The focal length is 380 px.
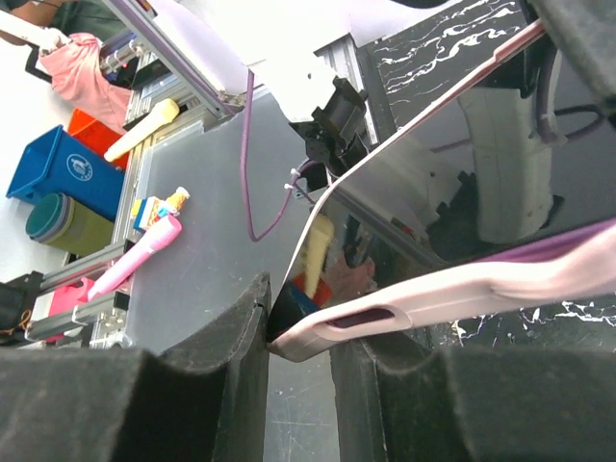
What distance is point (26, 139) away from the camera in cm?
218.1

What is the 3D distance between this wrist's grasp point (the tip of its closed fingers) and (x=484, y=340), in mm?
313

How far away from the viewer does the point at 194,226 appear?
0.69 m

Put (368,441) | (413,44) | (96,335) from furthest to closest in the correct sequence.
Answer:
(96,335), (413,44), (368,441)

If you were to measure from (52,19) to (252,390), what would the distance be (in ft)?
4.99

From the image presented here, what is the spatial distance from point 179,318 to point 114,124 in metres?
0.95

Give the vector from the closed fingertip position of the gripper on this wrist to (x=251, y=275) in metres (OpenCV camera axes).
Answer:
(-0.085, 0.042, 0.424)

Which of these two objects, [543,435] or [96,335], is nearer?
[543,435]

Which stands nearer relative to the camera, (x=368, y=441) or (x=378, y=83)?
(x=368, y=441)

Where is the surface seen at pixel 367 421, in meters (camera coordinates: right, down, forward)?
(0.010, 0.032, 0.064)

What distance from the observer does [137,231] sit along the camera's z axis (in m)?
0.73

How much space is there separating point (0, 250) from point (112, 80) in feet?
4.37

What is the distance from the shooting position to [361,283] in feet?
0.29

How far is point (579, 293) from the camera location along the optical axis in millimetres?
56

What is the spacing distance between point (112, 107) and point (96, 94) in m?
0.05

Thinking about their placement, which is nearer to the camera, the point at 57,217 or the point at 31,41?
the point at 31,41

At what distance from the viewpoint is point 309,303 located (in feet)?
0.34

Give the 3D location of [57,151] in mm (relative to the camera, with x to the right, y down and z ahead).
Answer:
(-1338, -443, 1988)

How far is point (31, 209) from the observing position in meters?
2.10

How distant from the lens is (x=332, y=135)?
0.45 m

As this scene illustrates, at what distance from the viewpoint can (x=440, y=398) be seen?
39mm

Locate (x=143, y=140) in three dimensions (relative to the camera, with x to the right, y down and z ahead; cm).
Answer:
(-40.4, -23.2, 92.0)

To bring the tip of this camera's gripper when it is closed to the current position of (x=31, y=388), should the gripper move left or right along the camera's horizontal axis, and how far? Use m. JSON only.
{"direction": "left", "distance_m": 0.022}

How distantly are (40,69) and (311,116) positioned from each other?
1.32m

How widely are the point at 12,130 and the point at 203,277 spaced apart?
2.24 m

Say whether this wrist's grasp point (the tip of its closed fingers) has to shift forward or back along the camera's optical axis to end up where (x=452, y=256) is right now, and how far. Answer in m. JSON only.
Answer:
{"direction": "back", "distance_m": 0.076}

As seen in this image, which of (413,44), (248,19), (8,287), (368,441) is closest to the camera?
(368,441)
